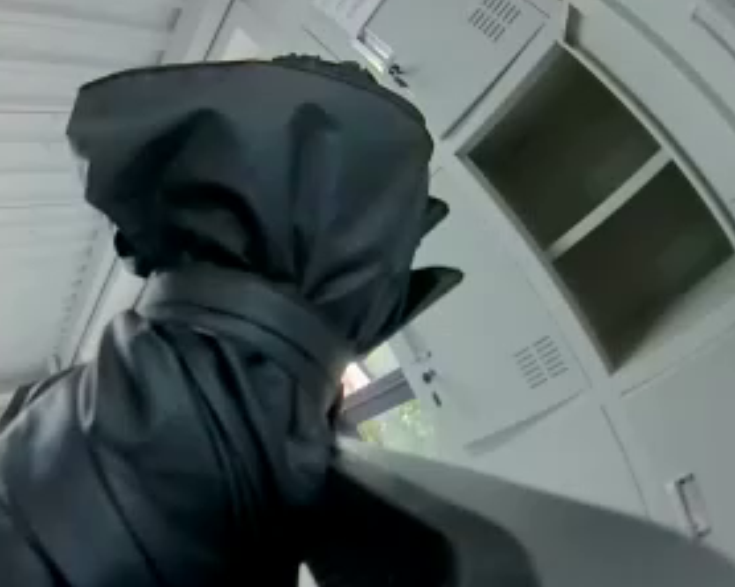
**What is the distance between the camera and the umbrella at [228, 368]?
A) 18 centimeters B) 79 centimeters C) 38 centimeters D) 9 centimeters**
D

**What distance separates pixel [104, 469] from the camera?
A) 1 centimeter B) 2 centimeters C) 4 centimeters D) 7 centimeters**
D

**closest to cam between pixel [3, 196] and pixel [453, 67]?
A) pixel [3, 196] B) pixel [453, 67]**
B

**Is pixel [51, 157] or is pixel [456, 178] the farther one from the camera?
A) pixel [456, 178] B) pixel [51, 157]**
B

**How far back from pixel [429, 117] is pixel [30, 210] along the optical axis?
A) 202 centimeters B) 119 centimeters**
B

**Work out how far the umbrella at [228, 368] is from pixel [104, 469]. (in centimeters)**
4 centimeters

